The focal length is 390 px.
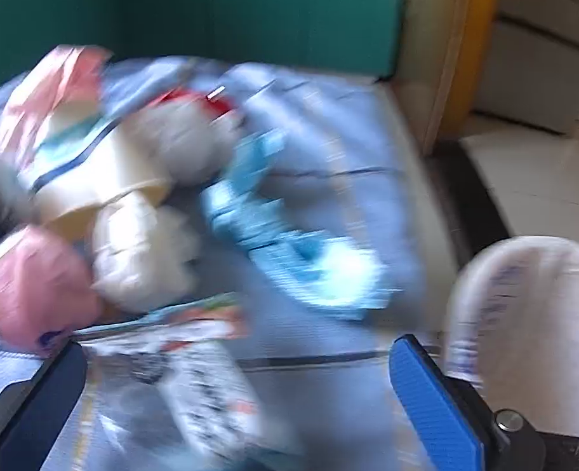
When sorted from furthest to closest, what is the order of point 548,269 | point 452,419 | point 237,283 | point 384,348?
point 548,269
point 237,283
point 384,348
point 452,419

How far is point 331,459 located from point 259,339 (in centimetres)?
7.5

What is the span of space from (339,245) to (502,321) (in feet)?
0.76

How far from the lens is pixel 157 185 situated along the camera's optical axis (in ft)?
0.74

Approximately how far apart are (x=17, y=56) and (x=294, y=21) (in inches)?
45.55

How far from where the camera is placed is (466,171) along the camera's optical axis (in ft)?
4.15

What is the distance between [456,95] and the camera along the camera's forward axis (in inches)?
50.96

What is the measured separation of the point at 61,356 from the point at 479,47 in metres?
1.49

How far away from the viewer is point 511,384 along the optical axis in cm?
38.1

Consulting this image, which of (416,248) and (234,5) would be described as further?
(234,5)

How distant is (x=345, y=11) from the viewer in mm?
1514

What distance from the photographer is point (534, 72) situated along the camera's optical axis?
144.6cm

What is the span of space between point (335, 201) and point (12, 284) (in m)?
0.23

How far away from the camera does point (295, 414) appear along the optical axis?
176 millimetres

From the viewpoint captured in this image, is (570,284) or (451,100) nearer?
(570,284)

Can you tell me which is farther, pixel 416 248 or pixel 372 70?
pixel 372 70

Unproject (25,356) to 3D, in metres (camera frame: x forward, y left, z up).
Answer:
(0.175, 0.146, -0.069)

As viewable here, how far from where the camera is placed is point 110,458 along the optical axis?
0.478 feet

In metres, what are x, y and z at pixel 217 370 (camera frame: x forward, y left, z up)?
(0.151, 0.028, -0.055)

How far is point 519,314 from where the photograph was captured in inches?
13.39

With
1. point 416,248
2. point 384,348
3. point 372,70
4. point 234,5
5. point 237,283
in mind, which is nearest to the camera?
point 384,348

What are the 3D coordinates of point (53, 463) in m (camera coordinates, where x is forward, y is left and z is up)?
(0.137, 0.108, -0.110)

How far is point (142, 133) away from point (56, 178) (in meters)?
0.07
